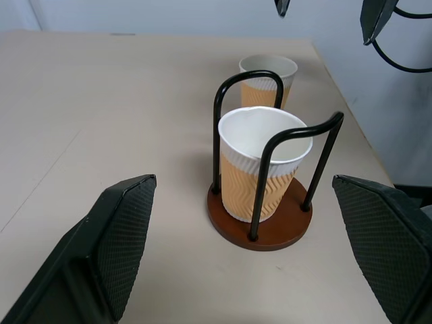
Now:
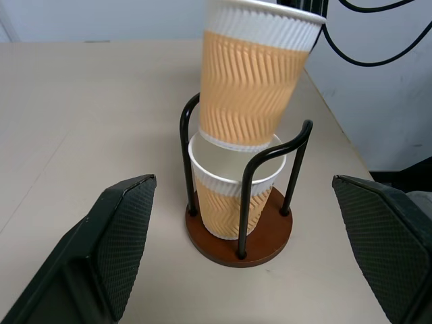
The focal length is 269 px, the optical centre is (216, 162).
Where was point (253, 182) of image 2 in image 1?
[272, 161]
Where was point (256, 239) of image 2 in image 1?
[271, 227]
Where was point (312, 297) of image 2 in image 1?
[322, 289]
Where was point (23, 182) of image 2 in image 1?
[47, 157]
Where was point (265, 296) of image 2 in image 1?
[274, 284]
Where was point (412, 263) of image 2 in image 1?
on the gripper
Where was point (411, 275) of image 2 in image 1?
on the gripper
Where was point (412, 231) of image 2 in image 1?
on the gripper
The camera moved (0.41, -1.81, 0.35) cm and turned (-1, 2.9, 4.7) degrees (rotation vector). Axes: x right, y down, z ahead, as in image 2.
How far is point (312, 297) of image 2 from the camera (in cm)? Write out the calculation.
Same point in image 1: (322, 289)
Lens distortion: small
Without the rotation = (322, 289) rotated by (1, -2.9, -4.7) degrees = (315, 273)
Shift in y = 273 - 297 = -24 px
Pixels from centre = 273 - 162 = 111 px
Depth = (focal length × move down - pixels from centre × move ahead) / shift = (269 × (-1.81) - 111 × 0.35) / (-24) = (-486.89 - 38.85) / (-24) = -525.74 / (-24) = 21.9 cm
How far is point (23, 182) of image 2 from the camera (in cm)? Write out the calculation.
Same point in image 1: (47, 157)
Lens distortion: too large to triangulate
Estimated depth ≈ 31.0 cm
